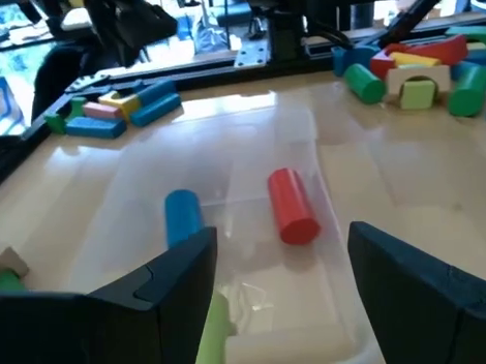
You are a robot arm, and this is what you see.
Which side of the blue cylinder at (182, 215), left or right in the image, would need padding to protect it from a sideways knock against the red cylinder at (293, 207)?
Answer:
right
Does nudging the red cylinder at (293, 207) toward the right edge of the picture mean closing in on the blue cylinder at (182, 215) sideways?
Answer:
no
